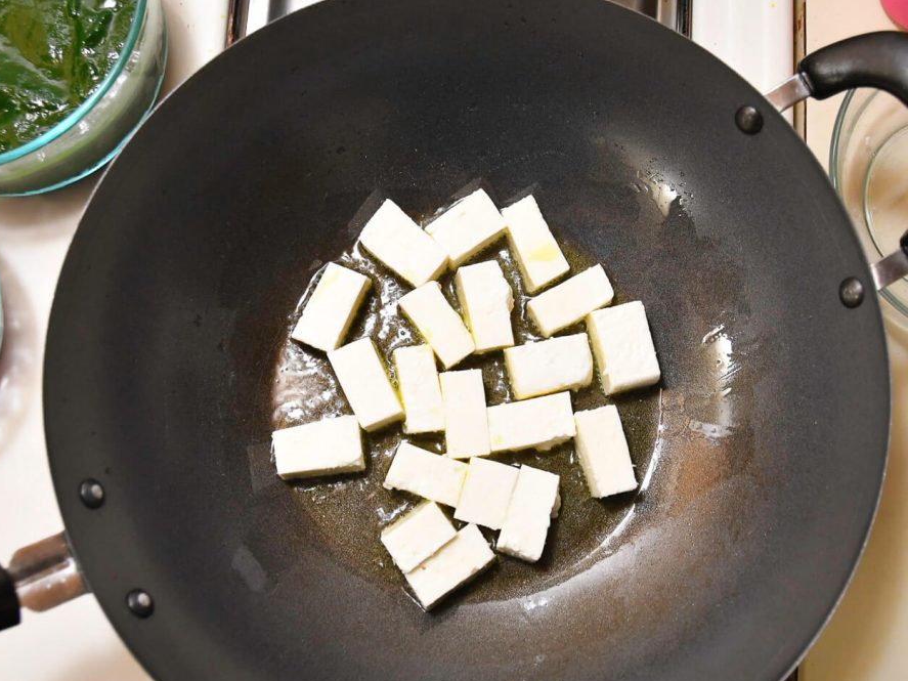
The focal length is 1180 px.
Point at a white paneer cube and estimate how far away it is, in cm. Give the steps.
Pixel: (533, 245)
Endpoints: (518, 201), (548, 284)
Apparent span = √((548 - 518)² + (284 - 201)²) = 88 px
Physical span ≈ 3.5 cm
Depth = focal length · physical span / apparent span = 1180 · 3.5 / 88 = 46.9 cm
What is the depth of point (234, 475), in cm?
46.2
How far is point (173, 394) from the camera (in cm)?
45.2
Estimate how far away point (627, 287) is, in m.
0.478
